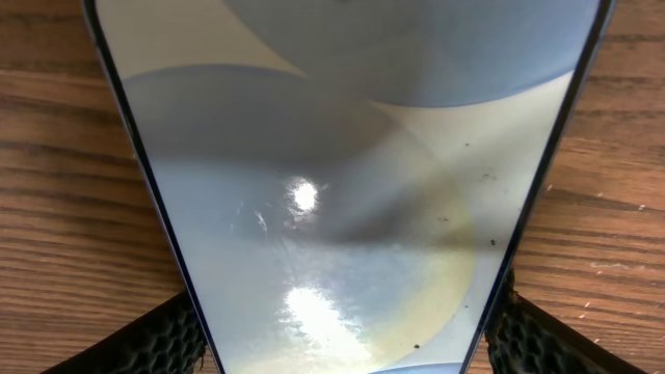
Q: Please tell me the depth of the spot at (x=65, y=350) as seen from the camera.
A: About 11.0 cm.
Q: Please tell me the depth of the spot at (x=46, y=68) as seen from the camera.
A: About 6.0 cm.
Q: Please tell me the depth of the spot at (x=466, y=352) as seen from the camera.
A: About 10.6 cm.
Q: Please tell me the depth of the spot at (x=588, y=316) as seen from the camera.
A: About 10.1 cm.
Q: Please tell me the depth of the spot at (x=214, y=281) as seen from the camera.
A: About 8.9 cm.
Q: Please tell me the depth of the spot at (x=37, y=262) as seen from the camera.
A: About 8.8 cm.
